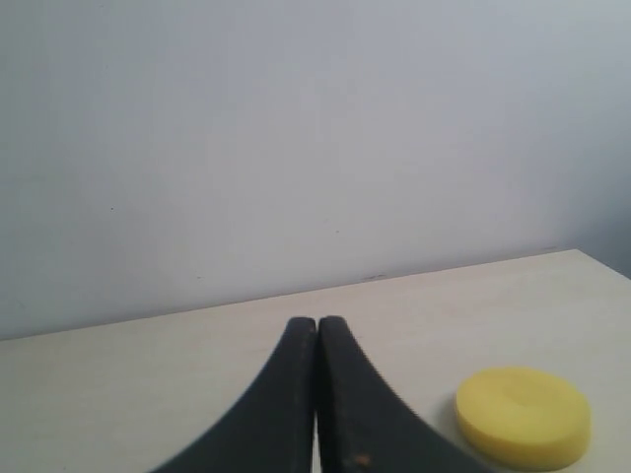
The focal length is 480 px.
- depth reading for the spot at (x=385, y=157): 66.2 centimetres
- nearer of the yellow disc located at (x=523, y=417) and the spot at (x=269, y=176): the yellow disc located at (x=523, y=417)
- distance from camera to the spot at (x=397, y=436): 6.9 centimetres
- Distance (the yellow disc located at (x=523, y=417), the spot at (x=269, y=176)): 41.0 centimetres
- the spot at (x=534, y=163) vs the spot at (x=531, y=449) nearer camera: the spot at (x=531, y=449)
